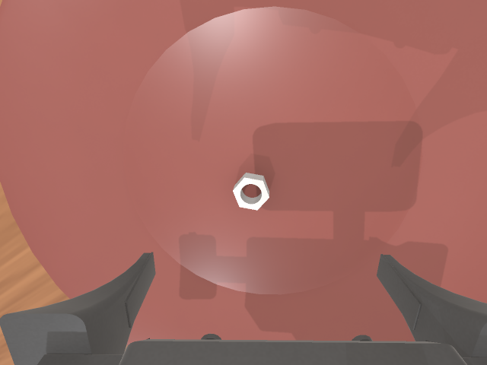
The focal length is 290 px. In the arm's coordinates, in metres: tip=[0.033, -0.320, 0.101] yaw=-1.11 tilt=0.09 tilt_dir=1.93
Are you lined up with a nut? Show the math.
Nut: at (248, 200)
Where the gripper would land: (267, 222)
Gap right in the image ~ -0.011 m
Gap up in the image ~ 0.014 m
Image right, in the arm's axes = (cos(yaw), sin(yaw)) = (cos(-1.11), sin(-1.11)) = (0.445, -0.896)
Image up, in the arm's axes = (-sin(yaw), cos(yaw)) = (0.896, 0.445)
Move = gap right * image right + gap up * image up = -0.011 * (0.445, -0.896) + 0.014 * (0.896, 0.445) = (0.008, 0.016) m
Goal = tip + move = (0.033, -0.320) + (0.008, 0.016) = (0.041, -0.304) m
Length of the move = sqrt(0.008**2 + 0.016**2) = 0.018 m
Lined up (within 0.02 m)? 0.018 < 0.02, so yes
